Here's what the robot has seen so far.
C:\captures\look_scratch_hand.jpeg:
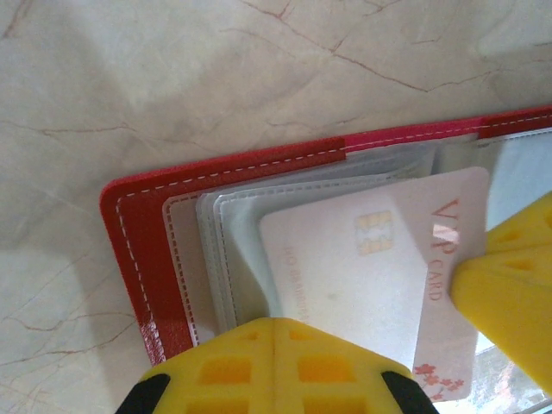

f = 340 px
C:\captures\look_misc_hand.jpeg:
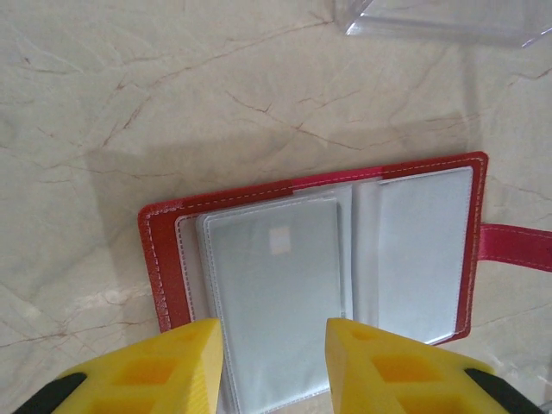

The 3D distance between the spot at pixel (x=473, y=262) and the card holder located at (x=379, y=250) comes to 6 centimetres.
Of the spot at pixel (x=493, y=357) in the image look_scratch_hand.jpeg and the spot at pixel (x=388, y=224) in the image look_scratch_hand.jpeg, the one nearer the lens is the spot at pixel (x=388, y=224) in the image look_scratch_hand.jpeg.
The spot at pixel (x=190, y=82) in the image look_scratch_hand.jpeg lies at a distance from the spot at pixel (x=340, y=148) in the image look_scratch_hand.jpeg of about 4 centimetres.
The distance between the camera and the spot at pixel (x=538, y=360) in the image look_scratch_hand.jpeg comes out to 7 centimetres.
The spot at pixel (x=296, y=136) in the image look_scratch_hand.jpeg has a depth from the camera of 8 centimetres.
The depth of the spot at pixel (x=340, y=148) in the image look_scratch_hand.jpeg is 8 centimetres.
